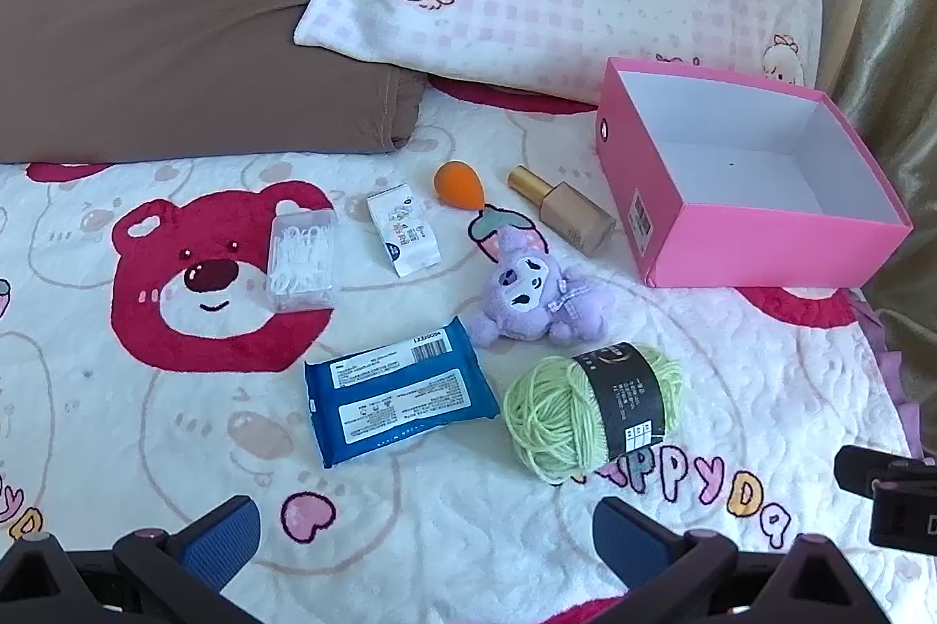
Q: In the OpenGL convention, where the camera looks down the negative z axis, which object has the more negative z value, the small white packet at pixel (x=395, y=209) or the green yarn ball at pixel (x=554, y=420)?
A. the small white packet
B. the green yarn ball
A: A
Q: Suppose the picture is mirrored top-to-bottom. Is the green yarn ball at pixel (x=554, y=420) then to the left or right of the small white packet at pixel (x=395, y=209)?
A. left
B. right
A: B
Q: Calling sorted(objects, key=lambda o: o.y) on pixel coordinates with y pointing down, which is first, the small white packet at pixel (x=395, y=209) or the green yarn ball at pixel (x=554, y=420)?
A. the small white packet
B. the green yarn ball
A: A
Q: If this photo were printed on thin paper and viewed from the front, which side would the pink box at pixel (x=739, y=181) be on, right or left?
A. left
B. right
A: B
Q: Which side border of the image, right or left, has less space between it and the pink box at pixel (x=739, y=181)?
A. left
B. right
A: B
